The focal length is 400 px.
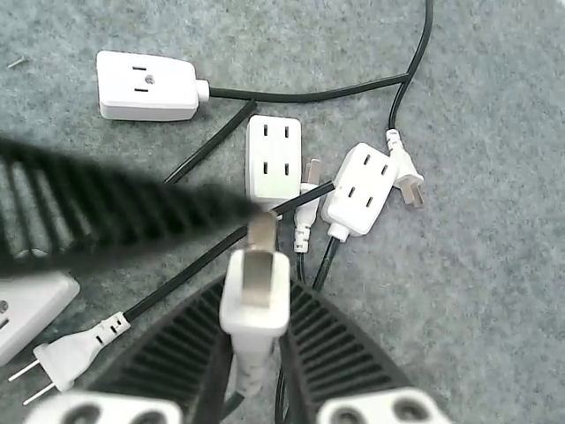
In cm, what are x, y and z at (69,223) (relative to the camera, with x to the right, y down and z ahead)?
(-3.6, 0.2, 6.6)

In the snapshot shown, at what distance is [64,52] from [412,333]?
25.4cm

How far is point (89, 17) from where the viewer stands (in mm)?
229

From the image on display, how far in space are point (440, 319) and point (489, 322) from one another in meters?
0.034

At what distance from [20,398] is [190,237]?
0.549ft

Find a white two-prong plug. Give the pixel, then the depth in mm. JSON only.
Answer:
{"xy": [254, 305], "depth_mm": 95}

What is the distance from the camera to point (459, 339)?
241 mm

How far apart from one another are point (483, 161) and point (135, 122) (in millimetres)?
228

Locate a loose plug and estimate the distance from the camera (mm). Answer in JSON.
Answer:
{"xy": [66, 358], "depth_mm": 180}

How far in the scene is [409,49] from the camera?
286 millimetres

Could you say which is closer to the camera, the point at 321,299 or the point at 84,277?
the point at 321,299

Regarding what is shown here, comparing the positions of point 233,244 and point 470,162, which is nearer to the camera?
point 233,244

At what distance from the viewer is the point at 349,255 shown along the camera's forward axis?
23.7cm

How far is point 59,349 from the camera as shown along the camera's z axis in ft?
0.592

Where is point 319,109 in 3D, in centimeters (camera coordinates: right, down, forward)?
(1.8, -6.7, 25.6)

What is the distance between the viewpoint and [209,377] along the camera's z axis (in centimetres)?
8.5

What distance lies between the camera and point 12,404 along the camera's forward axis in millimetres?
180

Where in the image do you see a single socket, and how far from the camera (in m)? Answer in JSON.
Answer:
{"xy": [146, 86], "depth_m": 0.208}

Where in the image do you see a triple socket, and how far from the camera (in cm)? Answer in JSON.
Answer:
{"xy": [274, 158], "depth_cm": 22.3}

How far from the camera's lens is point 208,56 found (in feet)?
0.801

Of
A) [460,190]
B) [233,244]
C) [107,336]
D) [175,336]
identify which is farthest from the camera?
[460,190]
